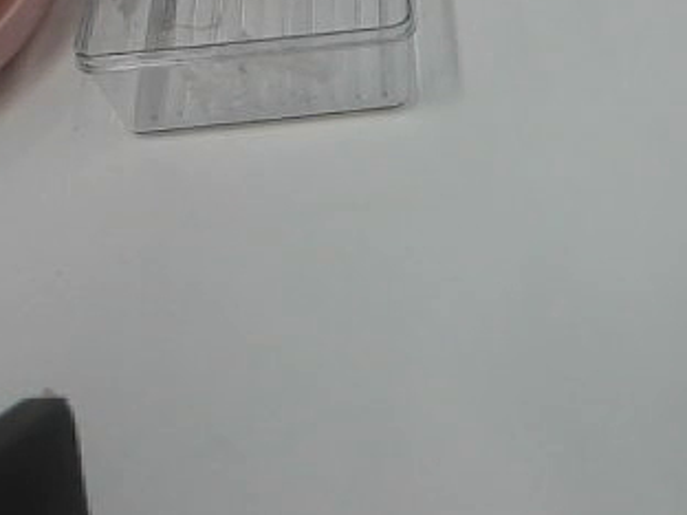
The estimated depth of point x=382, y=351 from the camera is 392 mm.
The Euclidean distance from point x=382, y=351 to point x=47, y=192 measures 161 mm.
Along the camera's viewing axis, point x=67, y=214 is 452 mm out.
